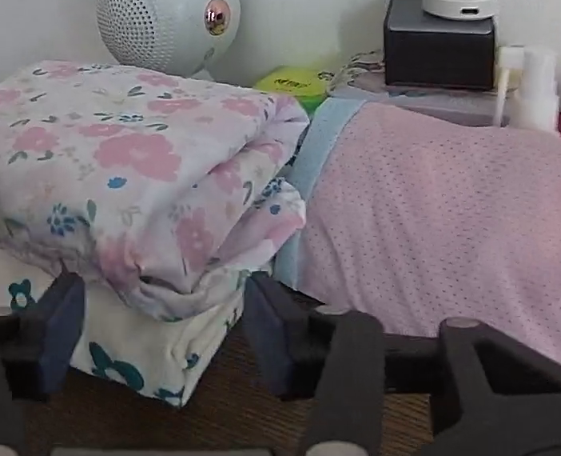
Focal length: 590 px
- I need to know which is nearer the camera, pixel [79, 104] or pixel [57, 250].
- Pixel [57, 250].
- Which one is more in the foreground, pixel [495, 30] or pixel [495, 284]?
- Pixel [495, 284].
- From where the camera stands, is pixel [136, 126] or pixel [278, 119] closer?
- Pixel [136, 126].
- Distance of pixel [251, 77] from camera < 73 cm?
- Yes.
